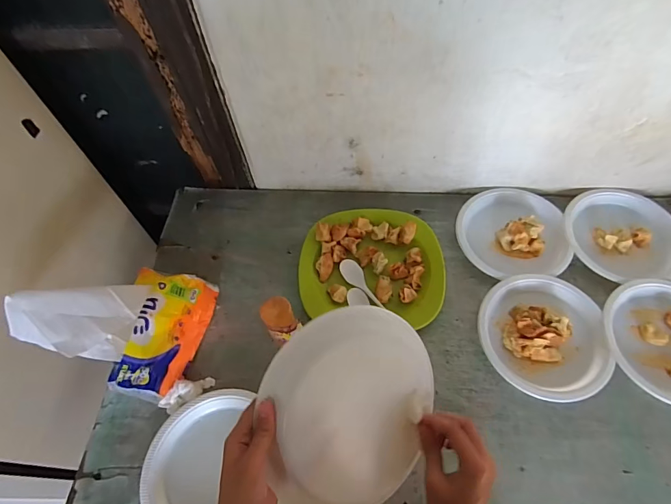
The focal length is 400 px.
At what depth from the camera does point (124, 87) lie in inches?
28.41

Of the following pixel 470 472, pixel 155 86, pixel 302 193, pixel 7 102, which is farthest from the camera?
pixel 302 193

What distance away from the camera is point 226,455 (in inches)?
13.86

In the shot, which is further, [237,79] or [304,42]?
[237,79]

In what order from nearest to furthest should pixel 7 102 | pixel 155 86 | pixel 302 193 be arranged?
pixel 7 102 → pixel 155 86 → pixel 302 193

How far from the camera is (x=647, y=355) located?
63.4cm

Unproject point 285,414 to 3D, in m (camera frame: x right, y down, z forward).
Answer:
(-0.045, 0.146, 0.363)

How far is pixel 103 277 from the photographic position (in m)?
0.78

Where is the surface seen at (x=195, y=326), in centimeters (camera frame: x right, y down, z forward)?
(-22.8, 12.1, 66.1)

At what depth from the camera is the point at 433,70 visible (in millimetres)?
583

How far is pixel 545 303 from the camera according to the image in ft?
2.20

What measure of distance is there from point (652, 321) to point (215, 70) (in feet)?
2.63

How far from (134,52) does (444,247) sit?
1.939 feet

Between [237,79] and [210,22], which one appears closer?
[210,22]

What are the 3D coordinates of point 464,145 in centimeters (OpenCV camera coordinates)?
(22.8, -18.7, 70.4)

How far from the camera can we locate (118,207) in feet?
2.63

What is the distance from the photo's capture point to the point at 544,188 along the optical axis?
30.92 inches

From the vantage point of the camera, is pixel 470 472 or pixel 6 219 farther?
pixel 6 219

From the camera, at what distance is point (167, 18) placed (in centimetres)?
52.0

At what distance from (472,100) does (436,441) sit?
0.49 meters

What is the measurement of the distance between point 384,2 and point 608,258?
1.936ft

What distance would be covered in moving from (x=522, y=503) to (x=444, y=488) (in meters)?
0.25

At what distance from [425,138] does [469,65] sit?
0.15 m
